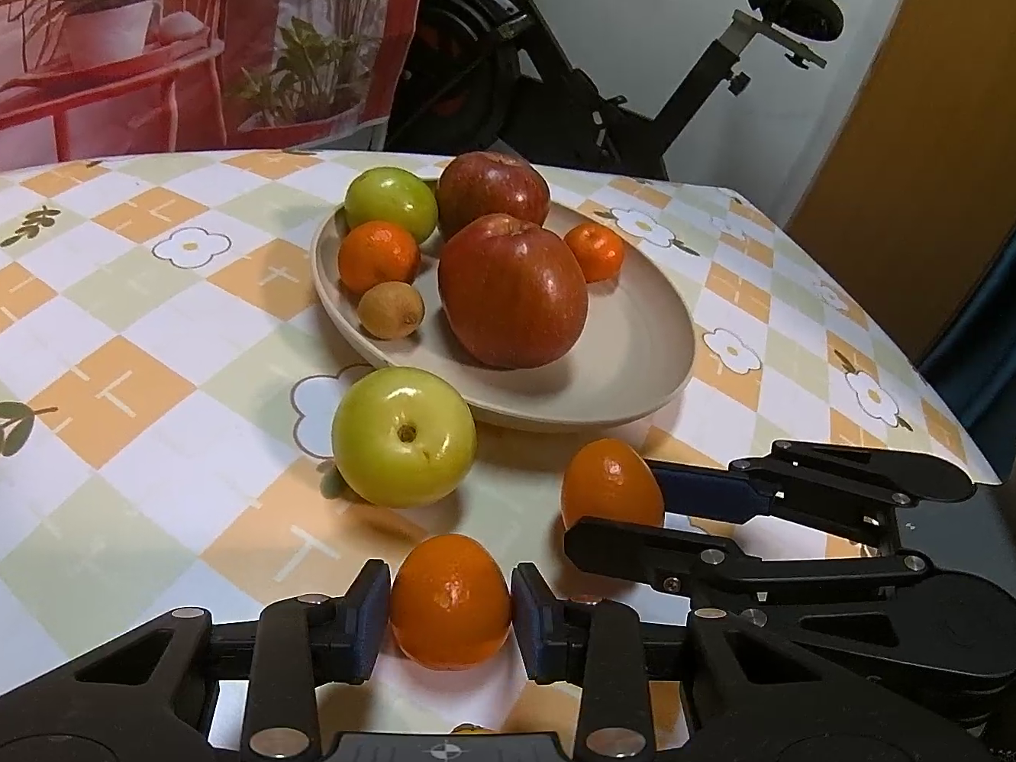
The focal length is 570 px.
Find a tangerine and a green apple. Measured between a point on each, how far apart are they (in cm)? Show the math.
Tangerine: at (448, 590), depth: about 14.5 cm
Green apple: at (401, 428), depth: about 17.5 cm
Difference in the image plane: about 4.5 cm
Depth difference = 17.5 - 14.5 = 3.0 cm
Straight-line distance = sqrt(difference in the image plane^2 + depth difference^2) = sqrt(4.5^2 + 3.0^2) = 5.4 cm
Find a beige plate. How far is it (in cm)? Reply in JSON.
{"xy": [634, 352], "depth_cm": 28.4}
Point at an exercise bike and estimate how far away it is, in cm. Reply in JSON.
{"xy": [465, 94], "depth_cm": 114.8}
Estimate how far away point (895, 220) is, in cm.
60.2
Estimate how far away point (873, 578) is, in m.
0.117
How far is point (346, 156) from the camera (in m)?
0.382
